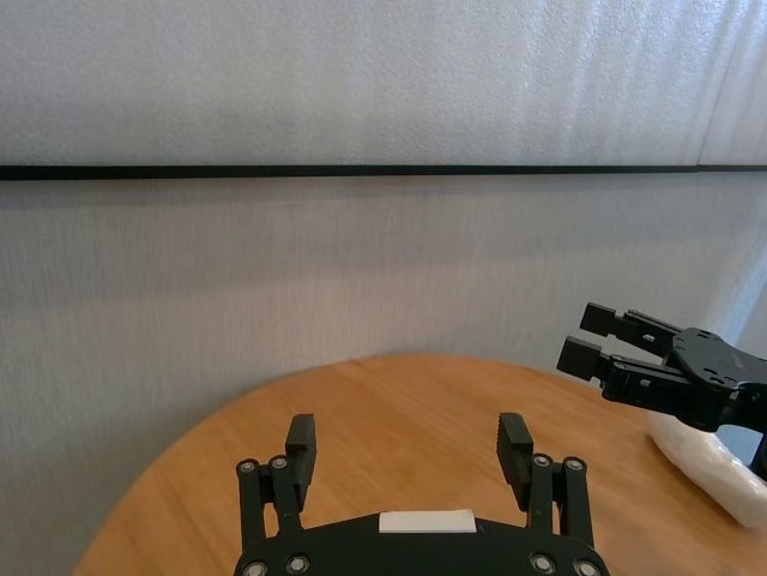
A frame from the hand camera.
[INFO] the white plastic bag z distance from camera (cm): 42
